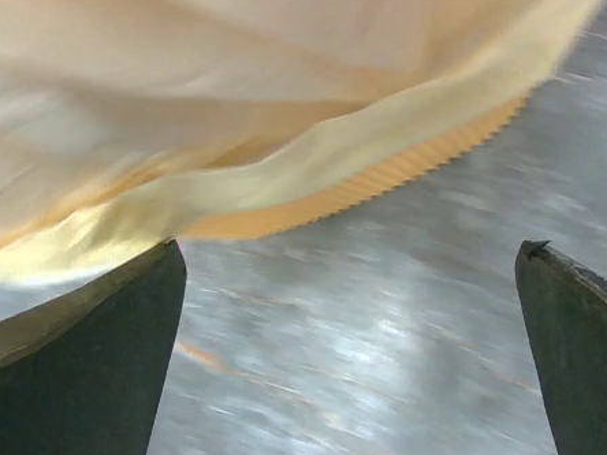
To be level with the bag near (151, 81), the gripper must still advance 4.3 in.
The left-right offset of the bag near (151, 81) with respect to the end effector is 3.3 in to the left.
